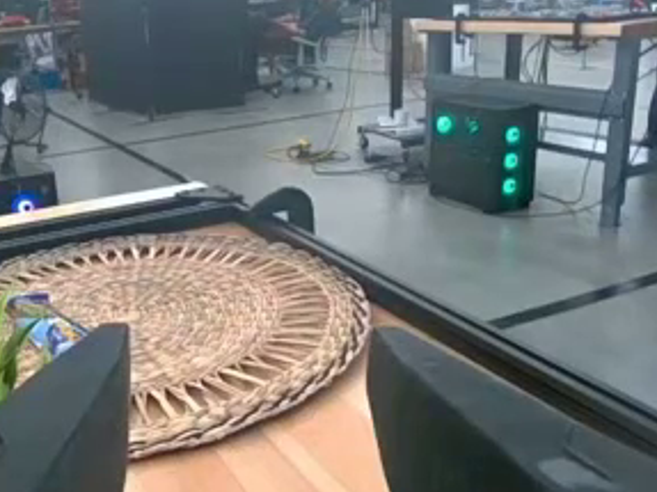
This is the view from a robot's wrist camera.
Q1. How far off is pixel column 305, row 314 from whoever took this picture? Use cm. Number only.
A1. 57.8

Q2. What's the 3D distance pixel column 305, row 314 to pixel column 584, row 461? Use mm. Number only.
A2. 512

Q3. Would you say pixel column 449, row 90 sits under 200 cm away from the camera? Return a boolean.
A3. false

